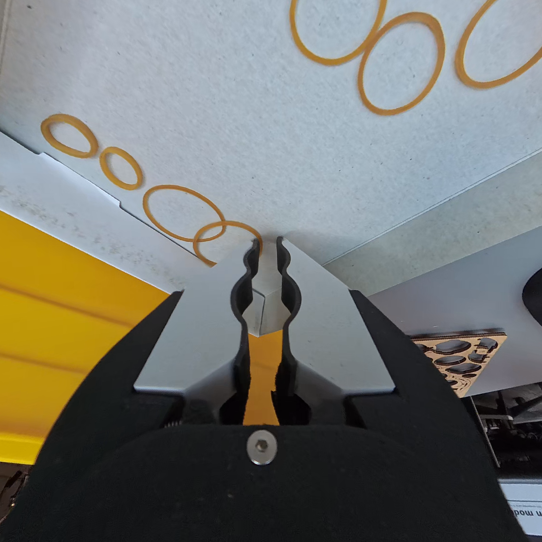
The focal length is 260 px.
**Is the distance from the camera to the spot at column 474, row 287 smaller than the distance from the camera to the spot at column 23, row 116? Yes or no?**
no

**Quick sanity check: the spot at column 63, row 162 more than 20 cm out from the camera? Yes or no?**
no

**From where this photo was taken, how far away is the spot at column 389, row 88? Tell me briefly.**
Roughly 9.4 cm from the viewpoint.

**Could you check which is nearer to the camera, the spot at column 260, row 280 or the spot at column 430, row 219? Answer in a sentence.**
The closer one is the spot at column 430, row 219.

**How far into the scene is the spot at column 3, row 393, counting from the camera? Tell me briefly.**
Depth: 9.5 cm.

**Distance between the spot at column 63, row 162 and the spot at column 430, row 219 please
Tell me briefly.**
approx 17.9 cm

